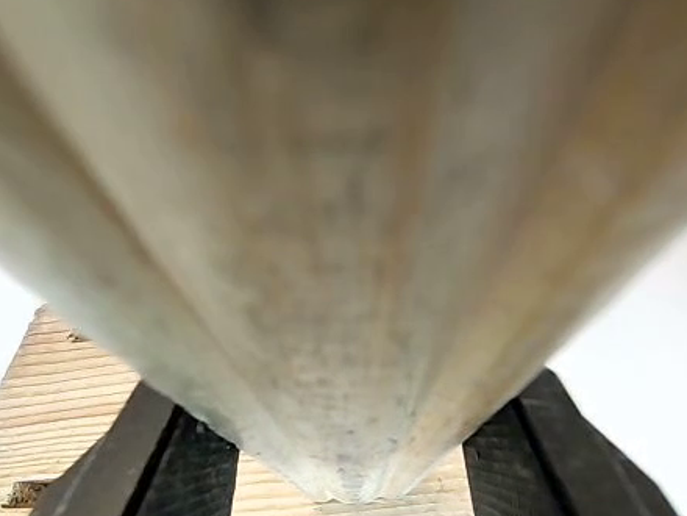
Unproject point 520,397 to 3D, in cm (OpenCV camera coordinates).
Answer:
(2.6, 2.0, 6.7)

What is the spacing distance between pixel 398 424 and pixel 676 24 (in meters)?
0.055

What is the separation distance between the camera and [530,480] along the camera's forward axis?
0.061 metres

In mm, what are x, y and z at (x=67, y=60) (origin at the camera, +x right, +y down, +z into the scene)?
(-19, -13, 34)

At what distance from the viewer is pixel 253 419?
0.068m

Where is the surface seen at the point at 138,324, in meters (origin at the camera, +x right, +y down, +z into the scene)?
(-0.023, 0.008, 0.053)

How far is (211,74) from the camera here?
0.034 meters

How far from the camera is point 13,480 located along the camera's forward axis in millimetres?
170

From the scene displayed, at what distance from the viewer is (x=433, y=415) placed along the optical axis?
6.8 cm

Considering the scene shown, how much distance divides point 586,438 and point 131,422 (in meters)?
0.062

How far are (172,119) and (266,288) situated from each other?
0.018m

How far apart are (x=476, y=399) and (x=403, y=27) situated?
0.052 metres

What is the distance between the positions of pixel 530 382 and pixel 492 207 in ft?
0.130

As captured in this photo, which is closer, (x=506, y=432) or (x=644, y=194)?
(x=644, y=194)

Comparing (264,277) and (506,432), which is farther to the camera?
(506,432)

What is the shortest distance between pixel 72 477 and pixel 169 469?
1.2cm

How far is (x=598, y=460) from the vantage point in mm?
59

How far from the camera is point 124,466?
0.058m

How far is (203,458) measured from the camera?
69mm

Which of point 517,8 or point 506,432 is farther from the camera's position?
point 506,432

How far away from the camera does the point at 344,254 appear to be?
4.4cm
